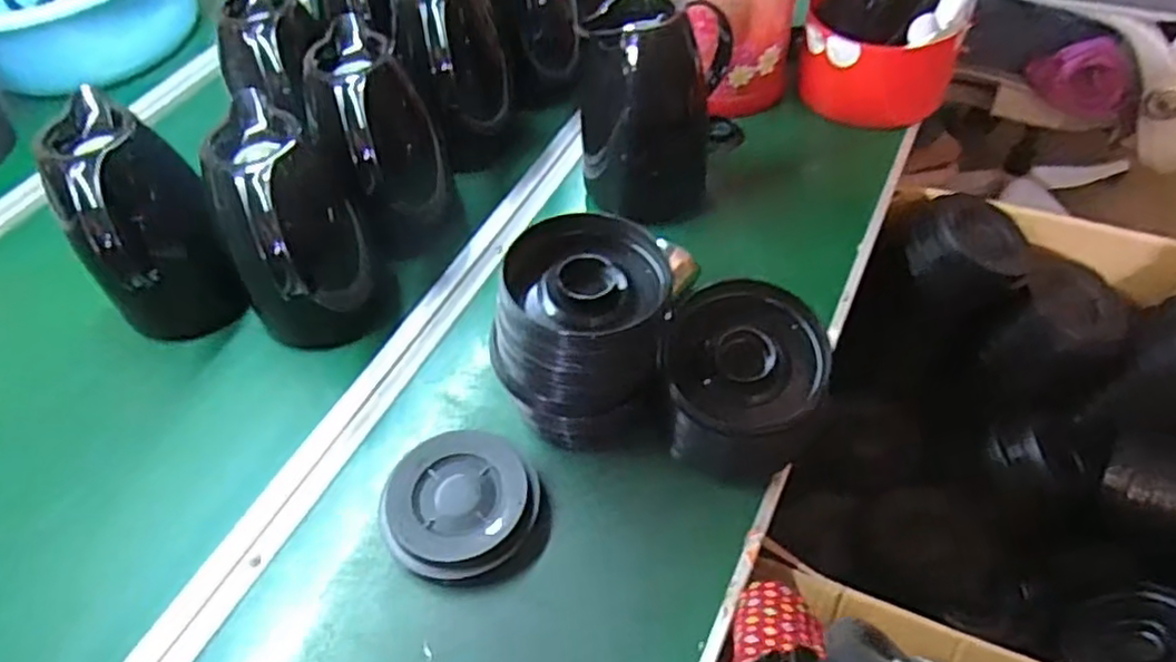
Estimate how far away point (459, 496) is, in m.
0.572
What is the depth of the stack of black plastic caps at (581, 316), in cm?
59.4
